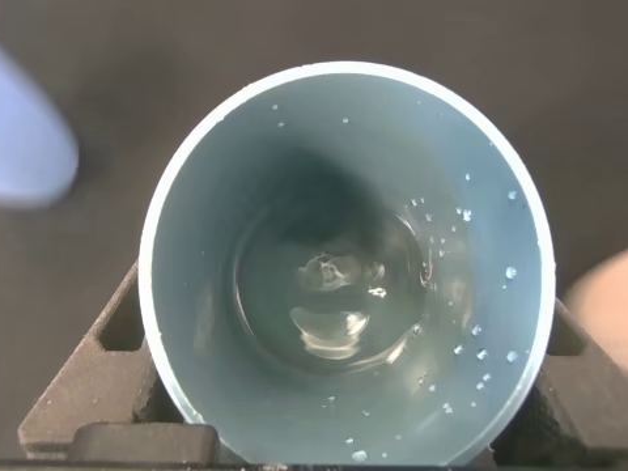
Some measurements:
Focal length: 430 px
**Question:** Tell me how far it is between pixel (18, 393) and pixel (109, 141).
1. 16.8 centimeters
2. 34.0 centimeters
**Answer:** 1

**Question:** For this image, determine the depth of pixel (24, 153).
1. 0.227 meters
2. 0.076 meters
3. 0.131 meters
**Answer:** 1

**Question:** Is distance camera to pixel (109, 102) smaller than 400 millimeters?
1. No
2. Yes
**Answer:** 2

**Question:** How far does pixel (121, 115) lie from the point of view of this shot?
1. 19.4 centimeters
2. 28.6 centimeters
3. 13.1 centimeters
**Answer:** 2

